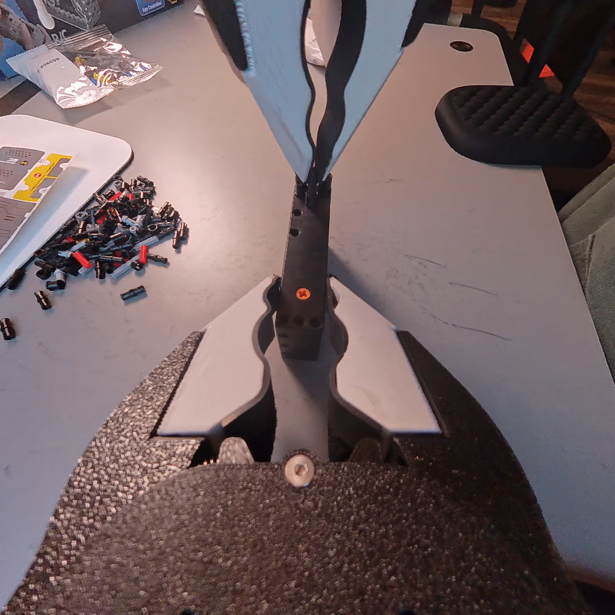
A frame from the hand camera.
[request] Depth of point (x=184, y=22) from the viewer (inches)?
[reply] 16.1 inches.
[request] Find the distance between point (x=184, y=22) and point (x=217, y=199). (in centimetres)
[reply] 40.4 centimetres.
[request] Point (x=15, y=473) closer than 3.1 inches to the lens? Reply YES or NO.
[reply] NO.
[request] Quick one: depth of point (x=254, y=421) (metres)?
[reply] 0.069 metres.
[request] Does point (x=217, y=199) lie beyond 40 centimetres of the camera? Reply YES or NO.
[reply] NO.
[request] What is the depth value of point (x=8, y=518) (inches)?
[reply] 5.2 inches.
